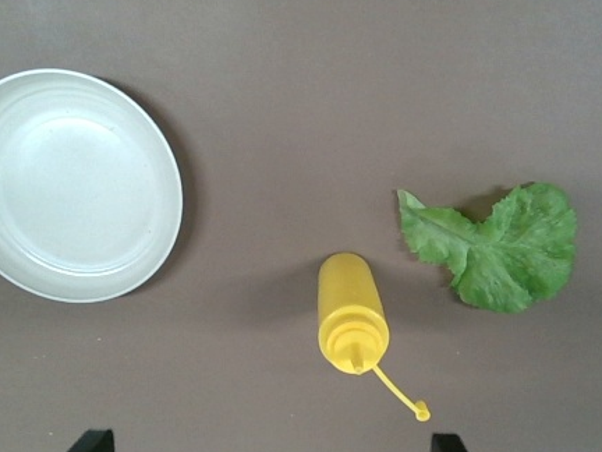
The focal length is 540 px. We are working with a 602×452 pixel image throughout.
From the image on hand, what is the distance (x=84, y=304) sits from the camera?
507mm

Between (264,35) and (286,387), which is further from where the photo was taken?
(286,387)

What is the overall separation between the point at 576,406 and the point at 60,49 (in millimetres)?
572

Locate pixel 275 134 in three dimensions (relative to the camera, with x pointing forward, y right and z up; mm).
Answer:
(462, -22, 77)

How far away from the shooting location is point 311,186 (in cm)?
47.2

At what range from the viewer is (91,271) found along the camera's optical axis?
0.489 metres

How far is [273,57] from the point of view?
44.7cm

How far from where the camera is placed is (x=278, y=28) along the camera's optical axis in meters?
0.442

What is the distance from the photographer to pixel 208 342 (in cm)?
51.2

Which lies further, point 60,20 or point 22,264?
point 22,264

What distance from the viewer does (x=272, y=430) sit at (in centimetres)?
53.2

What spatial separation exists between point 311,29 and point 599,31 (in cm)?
23.2

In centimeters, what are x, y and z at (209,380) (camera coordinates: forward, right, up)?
(52.1, -8.9, -15.0)

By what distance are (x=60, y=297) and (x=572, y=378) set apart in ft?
1.588

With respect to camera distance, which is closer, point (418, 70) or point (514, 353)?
point (418, 70)

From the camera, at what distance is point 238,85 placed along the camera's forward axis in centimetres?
45.3

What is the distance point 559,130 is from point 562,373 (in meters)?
0.231

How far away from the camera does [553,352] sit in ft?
1.640

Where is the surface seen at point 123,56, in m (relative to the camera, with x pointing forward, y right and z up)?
(0.452, -0.146, 0.139)

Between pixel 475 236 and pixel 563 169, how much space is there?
96 mm

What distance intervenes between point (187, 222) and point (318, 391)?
0.205 m
